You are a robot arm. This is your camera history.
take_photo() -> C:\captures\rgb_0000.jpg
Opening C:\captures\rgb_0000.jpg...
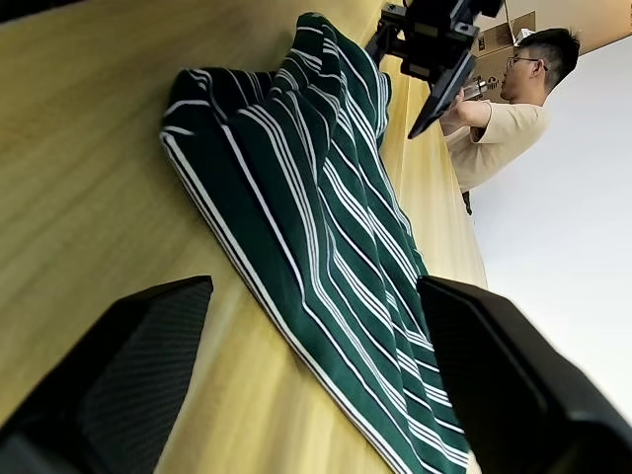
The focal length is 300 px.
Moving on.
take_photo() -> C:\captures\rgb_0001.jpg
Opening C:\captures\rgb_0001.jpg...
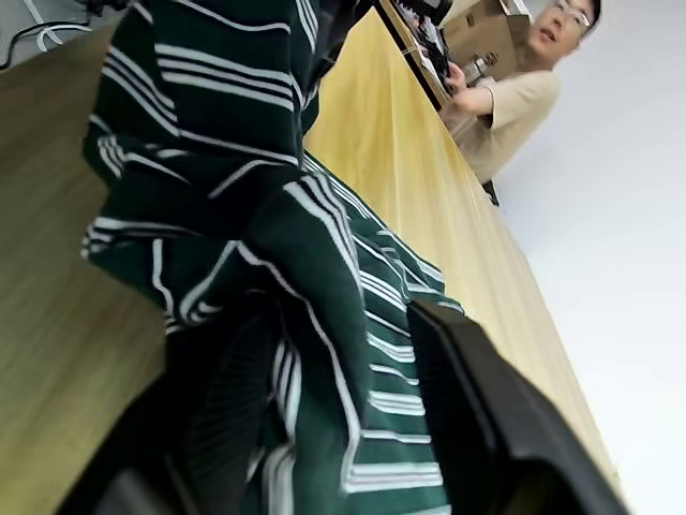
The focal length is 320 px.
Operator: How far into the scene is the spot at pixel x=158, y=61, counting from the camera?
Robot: 0.092m
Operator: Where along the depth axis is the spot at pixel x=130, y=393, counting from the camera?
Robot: 0.109m
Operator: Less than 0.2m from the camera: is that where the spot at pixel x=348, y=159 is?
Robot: no
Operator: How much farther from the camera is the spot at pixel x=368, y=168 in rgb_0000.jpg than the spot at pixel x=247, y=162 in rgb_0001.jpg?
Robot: 0.156m
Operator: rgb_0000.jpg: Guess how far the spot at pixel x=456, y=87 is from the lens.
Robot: 0.274m
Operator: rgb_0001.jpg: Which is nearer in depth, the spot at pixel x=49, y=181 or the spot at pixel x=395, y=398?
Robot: the spot at pixel x=49, y=181
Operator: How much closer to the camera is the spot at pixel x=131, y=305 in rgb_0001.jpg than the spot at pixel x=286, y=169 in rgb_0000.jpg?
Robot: 0.023m
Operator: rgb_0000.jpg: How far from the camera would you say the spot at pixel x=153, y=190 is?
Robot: 0.122m
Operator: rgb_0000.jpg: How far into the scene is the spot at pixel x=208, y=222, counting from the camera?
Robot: 0.134m
